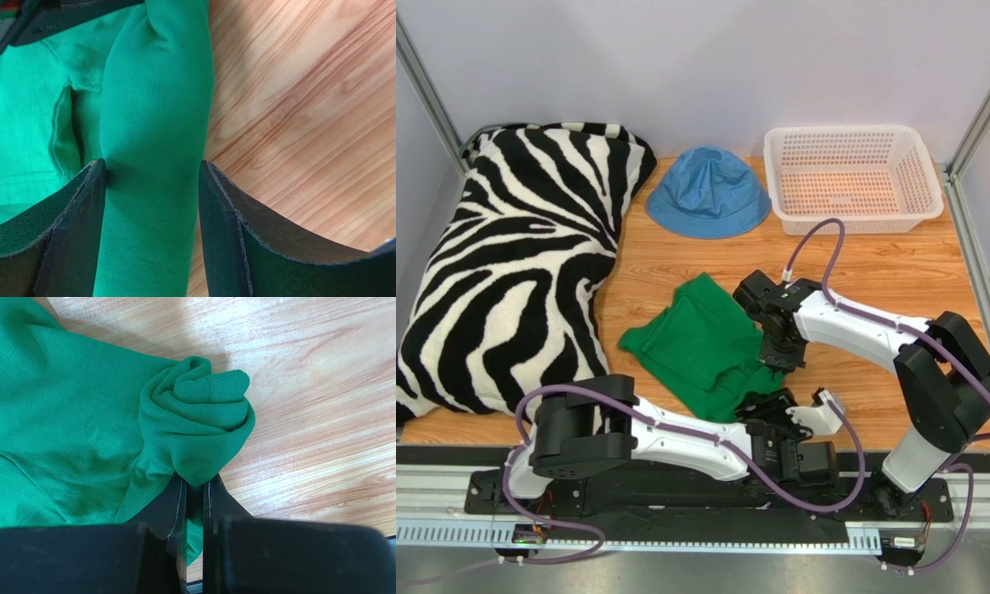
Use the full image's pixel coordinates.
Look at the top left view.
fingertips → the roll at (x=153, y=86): 35 millimetres.
